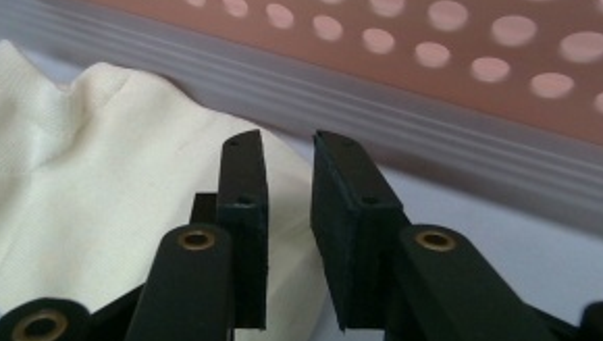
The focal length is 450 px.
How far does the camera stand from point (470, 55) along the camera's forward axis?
121 millimetres

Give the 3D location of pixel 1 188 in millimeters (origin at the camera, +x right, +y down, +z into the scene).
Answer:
(-87, 5, 122)

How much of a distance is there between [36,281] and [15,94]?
0.058 m

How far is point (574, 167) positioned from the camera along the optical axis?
0.138m

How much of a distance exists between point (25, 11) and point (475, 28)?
0.542ft

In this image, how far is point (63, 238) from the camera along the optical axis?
0.392ft

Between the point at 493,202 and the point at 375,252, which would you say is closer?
the point at 375,252

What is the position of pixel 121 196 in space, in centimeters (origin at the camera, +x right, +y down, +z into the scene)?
(-4.8, 0.7, 11.7)

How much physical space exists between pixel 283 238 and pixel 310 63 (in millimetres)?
68

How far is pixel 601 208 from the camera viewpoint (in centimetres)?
13.3

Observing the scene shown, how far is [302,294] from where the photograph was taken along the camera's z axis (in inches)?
3.99

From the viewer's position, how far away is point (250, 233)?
0.074m

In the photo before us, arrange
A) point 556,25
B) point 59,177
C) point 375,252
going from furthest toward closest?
point 59,177 > point 556,25 > point 375,252

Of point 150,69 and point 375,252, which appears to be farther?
point 150,69

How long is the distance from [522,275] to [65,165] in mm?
131

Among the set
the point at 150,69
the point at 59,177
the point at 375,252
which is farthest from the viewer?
the point at 150,69

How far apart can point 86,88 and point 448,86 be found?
0.364ft

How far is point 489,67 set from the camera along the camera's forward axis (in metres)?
0.123

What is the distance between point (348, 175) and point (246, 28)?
82mm

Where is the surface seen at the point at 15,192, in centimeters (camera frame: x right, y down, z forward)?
(-8.4, 0.7, 12.4)

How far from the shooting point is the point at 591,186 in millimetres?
136

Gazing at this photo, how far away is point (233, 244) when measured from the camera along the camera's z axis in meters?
0.074

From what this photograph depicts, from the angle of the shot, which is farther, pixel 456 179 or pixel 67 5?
pixel 67 5
